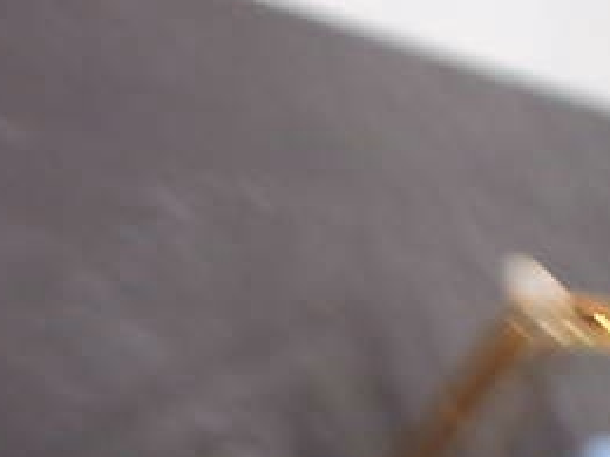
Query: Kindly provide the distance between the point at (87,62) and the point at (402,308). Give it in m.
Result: approx. 0.212 metres
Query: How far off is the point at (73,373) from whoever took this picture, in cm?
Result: approx. 43.9 centimetres
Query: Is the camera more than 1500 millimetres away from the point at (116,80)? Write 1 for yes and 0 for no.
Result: 0
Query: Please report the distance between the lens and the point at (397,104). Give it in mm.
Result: approx. 699 millimetres
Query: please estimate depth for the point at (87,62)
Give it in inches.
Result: approx. 23.6 inches
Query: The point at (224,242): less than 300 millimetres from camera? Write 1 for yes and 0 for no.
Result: 0
